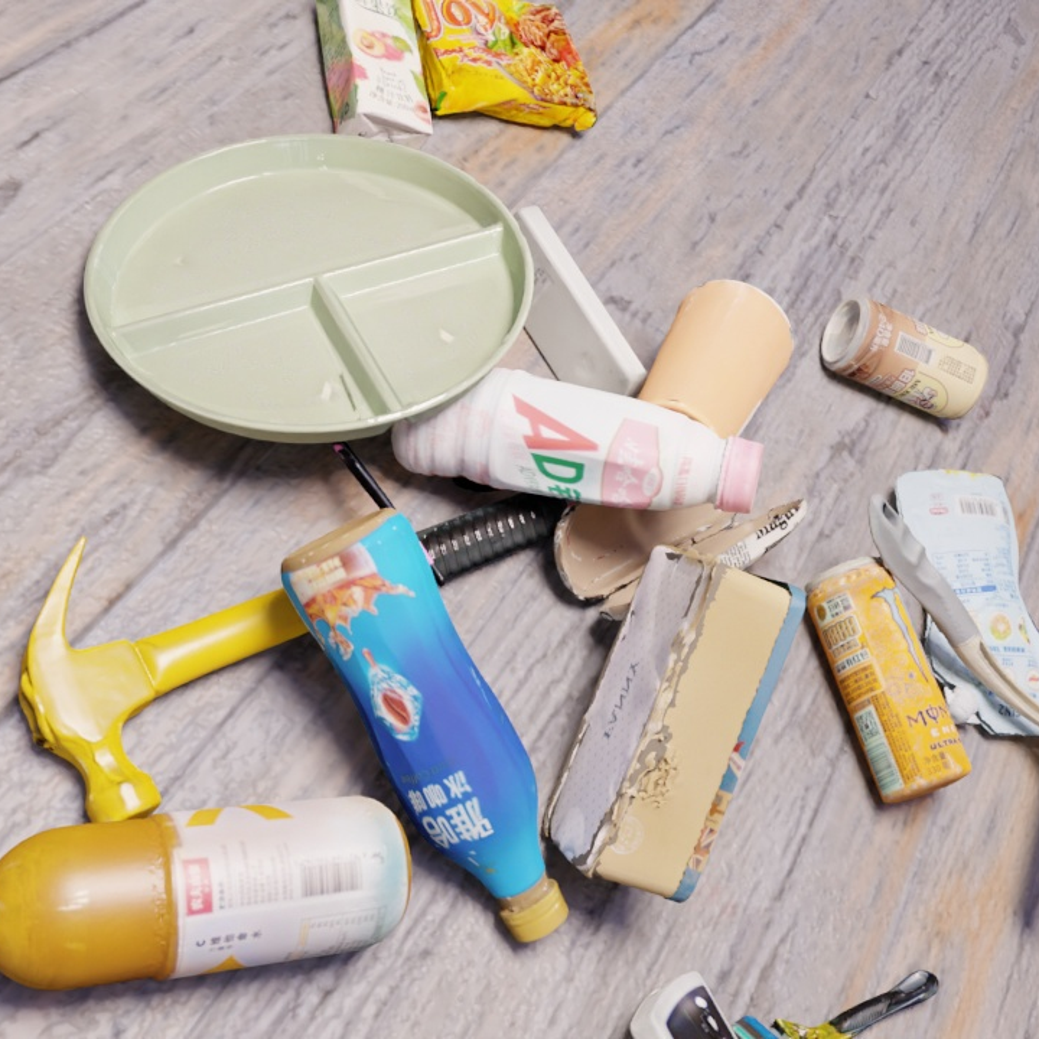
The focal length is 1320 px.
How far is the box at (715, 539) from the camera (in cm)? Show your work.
Endpoints: (553, 533), (800, 523)
Actual span ≈ 14.5 cm
Span in pixels = √((800 - 553)² + (533 - 523)²) = 247 px
Depth = focal length × actual span / span in pixels = 1320 × 14.5 / 247 = 77.5 cm
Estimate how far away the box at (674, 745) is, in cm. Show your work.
Endpoints: (733, 568), (610, 882)
Actual span ≈ 17.1 cm
Span in pixels = √((733 - 610)² + (882 - 568)²) = 337 px
Depth = focal length × actual span / span in pixels = 1320 × 17.1 / 337 = 67.0 cm
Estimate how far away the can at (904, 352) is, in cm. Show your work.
Endpoints: (826, 323), (983, 391)
Actual span ≈ 12.6 cm
Span in pixels = √((983 - 826)² + (391 - 323)²) = 171 px
Depth = focal length × actual span / span in pixels = 1320 × 12.6 / 171 = 97.3 cm
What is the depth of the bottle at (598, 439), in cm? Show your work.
Endpoints: (395, 425), (755, 493)
Actual span ≈ 20.1 cm
Span in pixels = √((755 - 395)² + (493 - 425)²) = 366 px
Depth = focal length × actual span / span in pixels = 1320 × 20.1 / 366 = 72.5 cm
